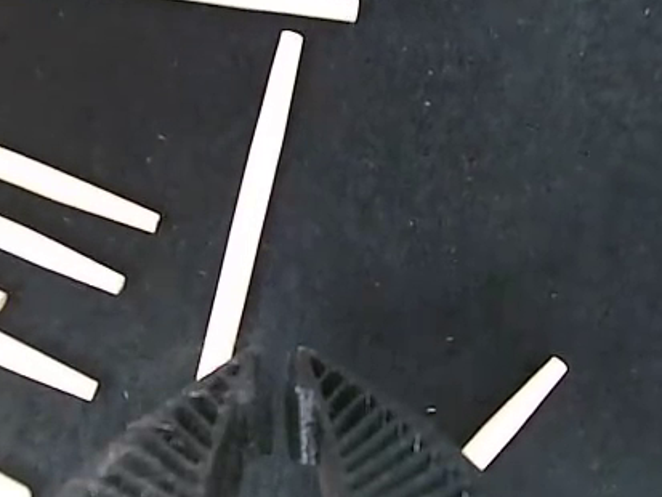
Check whether the spot at pixel (217, 433) lies at a greater depth than the spot at pixel (630, 0). (yes/no) Answer: No.
Tell me the distance from the viewpoint to the spot at pixel (42, 37). In inches, please. Round it. Answer: It's 6 inches away.
Find the depth of the spot at pixel (585, 350). In inches, please. Round it. Answer: Looks like 6 inches.
Guess how far the spot at pixel (497, 287) is from the lens. In inches, please. Round it. Answer: Approximately 6 inches.
Let me know the depth of the spot at pixel (185, 52). In inches, please. Round it. Answer: That's 6 inches.
Would you say the spot at pixel (45, 268) sits under 3 inches away from the camera? (yes/no) Answer: No.
How far do you reckon the spot at pixel (585, 350) is from the spot at pixel (42, 37), in inches? Round it. Answer: It comes to 5 inches.
How far do you reckon the spot at pixel (497, 287) is from the spot at pixel (45, 268), in inches? Round it. Answer: Around 4 inches.
